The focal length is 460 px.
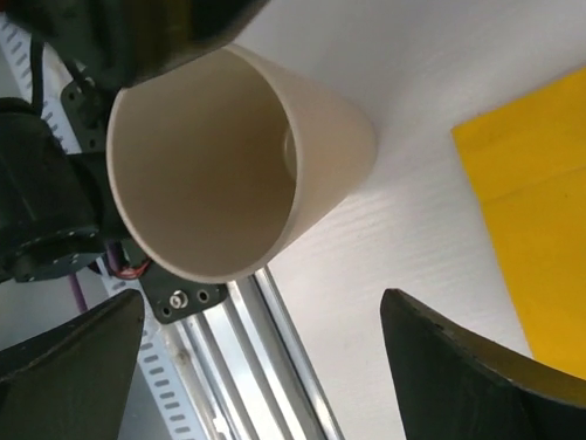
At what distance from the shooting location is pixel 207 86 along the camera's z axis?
19.0 centimetres

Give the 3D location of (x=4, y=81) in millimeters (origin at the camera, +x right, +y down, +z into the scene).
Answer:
(-256, -123, 395)

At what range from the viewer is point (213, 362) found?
0.344 metres

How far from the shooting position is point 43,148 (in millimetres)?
230

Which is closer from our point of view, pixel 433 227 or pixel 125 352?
pixel 125 352

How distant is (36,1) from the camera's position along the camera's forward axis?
0.059 m

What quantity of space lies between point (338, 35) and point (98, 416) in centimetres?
22.6

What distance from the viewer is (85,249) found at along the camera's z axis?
0.250 meters

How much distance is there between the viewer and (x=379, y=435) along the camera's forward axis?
0.295m

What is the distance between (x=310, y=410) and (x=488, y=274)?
155mm

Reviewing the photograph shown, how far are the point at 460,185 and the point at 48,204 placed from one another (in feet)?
0.690

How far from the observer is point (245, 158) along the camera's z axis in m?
0.241

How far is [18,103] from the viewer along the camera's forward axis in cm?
24.3

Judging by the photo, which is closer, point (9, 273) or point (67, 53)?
point (67, 53)

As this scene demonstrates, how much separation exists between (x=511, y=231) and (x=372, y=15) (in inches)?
5.29

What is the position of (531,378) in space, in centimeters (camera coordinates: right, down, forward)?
(4.1, 2.8, 8.0)

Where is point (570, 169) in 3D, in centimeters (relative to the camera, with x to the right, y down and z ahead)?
(13.0, -2.4, 22.1)

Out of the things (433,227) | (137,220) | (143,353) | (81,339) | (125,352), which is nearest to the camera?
(81,339)

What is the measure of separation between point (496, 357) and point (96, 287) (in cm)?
36.7

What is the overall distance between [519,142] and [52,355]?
0.221 m

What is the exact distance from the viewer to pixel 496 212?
0.783 feet

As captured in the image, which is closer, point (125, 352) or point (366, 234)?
point (125, 352)

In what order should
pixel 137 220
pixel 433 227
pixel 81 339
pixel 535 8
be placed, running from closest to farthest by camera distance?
pixel 81 339 < pixel 137 220 < pixel 535 8 < pixel 433 227
